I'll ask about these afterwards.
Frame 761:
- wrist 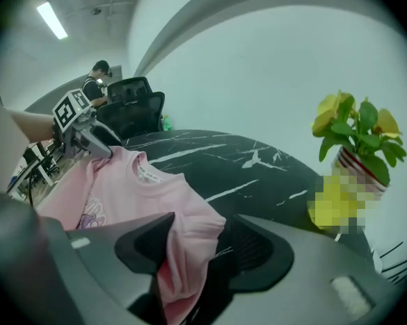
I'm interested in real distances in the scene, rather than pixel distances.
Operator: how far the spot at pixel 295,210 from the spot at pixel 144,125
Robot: 108 centimeters
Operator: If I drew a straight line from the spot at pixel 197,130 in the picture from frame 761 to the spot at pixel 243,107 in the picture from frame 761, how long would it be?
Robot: 34 centimeters
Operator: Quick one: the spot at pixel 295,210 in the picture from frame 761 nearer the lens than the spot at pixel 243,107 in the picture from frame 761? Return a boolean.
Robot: true
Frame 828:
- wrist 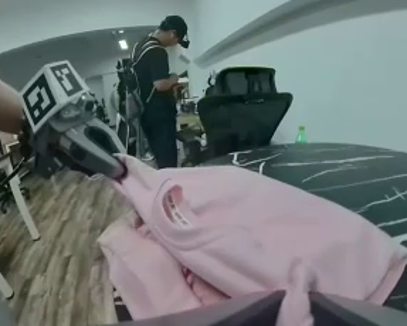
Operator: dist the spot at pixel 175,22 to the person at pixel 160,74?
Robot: 43 centimeters
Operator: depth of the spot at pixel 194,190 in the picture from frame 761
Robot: 16 centimeters
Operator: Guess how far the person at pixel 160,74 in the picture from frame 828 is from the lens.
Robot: 166 centimeters
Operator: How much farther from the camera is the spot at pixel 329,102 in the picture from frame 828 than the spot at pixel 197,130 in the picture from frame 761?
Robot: 74 centimeters
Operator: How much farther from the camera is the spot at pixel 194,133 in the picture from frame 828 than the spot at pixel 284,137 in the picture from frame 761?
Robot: 118 centimeters
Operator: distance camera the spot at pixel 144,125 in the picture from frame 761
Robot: 86 centimeters
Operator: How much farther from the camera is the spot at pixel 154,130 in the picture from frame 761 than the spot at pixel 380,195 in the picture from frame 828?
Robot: 70 centimeters
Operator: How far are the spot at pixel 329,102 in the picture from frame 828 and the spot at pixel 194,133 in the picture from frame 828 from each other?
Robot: 94 centimeters
